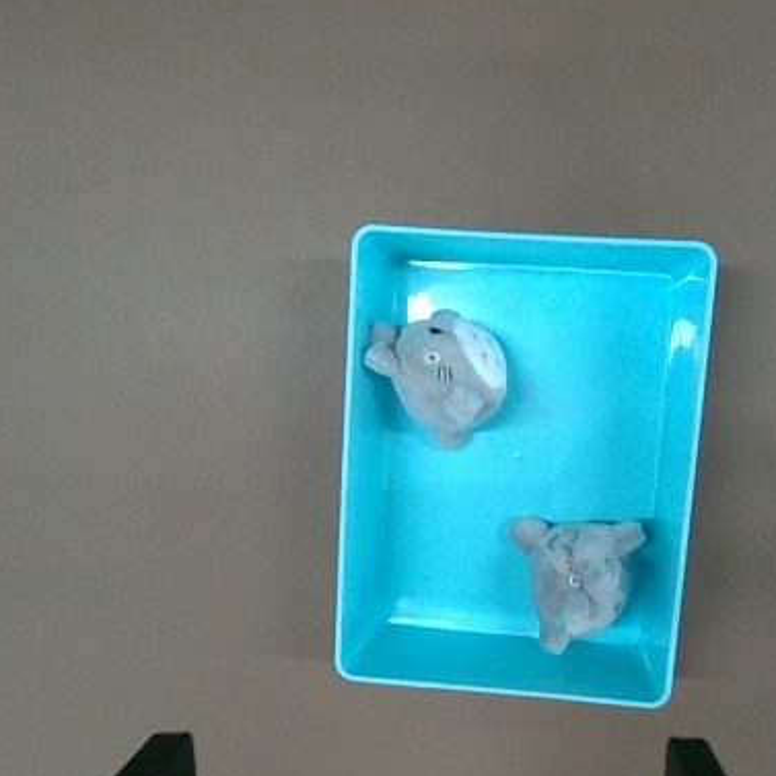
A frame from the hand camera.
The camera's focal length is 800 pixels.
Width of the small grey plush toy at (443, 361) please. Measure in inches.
around 3.4 in
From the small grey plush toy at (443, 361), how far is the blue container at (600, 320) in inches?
around 5.7 in
